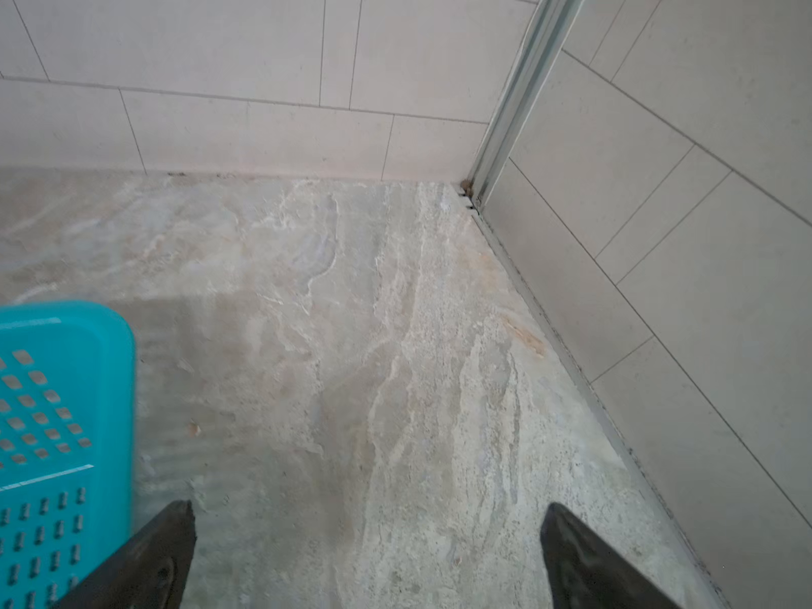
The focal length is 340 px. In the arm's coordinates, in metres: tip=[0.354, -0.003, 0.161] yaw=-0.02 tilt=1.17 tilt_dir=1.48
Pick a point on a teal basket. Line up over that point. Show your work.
Teal basket: pixel (31, 315)
Spot straight below the gripper: (328, 580)
Offset right in the image ≈ -0.152 m
Offset up in the image ≈ 0.085 m
Image right, in the arm's axes = (cos(yaw), sin(yaw)) = (cos(-0.02), sin(-0.02)) = (1.000, -0.020)
Image up, in the arm's axes = (-sin(yaw), cos(yaw)) = (0.020, 1.000)
Move = offset right · image right + offset up · image up = -0.152 · (1.000, -0.020) + 0.085 · (0.020, 1.000) = (-0.150, 0.088) m
New position = tip + move = (0.354, -0.003) + (-0.150, 0.088) = (0.204, 0.085) m
Distance to move = √((-0.150)² + 0.088²) = 0.174 m
Lined up already (within 0.02 m)? 0.174 ≥ 0.02, so no
